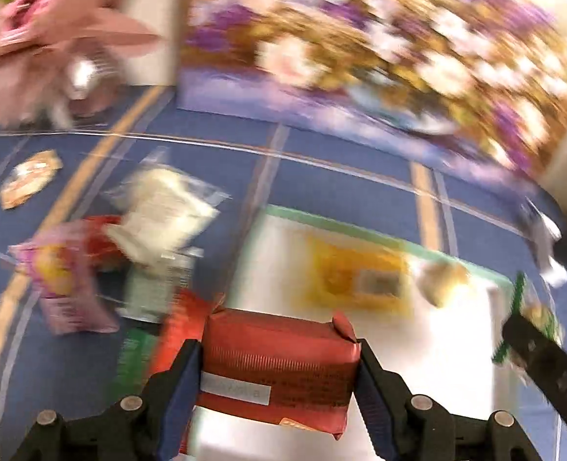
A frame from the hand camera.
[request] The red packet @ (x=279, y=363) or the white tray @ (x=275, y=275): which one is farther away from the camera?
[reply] the white tray
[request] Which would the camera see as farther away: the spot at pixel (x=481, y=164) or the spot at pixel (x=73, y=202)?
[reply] the spot at pixel (x=481, y=164)
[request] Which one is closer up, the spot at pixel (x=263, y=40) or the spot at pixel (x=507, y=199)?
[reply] the spot at pixel (x=263, y=40)
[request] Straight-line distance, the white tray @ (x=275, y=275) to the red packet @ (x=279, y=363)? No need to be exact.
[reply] 7 inches
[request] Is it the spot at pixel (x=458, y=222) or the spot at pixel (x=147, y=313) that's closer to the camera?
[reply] the spot at pixel (x=147, y=313)
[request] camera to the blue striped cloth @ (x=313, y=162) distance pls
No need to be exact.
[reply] 15 inches
